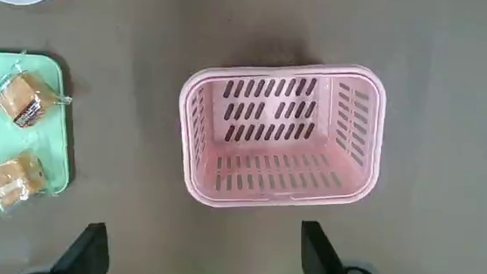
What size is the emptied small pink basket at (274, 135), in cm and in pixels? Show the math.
Real size ≈ 27.2 cm
Edge pixels: (182, 138), (381, 133)
Size in pixels = √((381 − 182)² + (138 − 133)²) = 199 px
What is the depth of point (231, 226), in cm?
66.9
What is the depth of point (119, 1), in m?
0.56
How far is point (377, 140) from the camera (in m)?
0.47
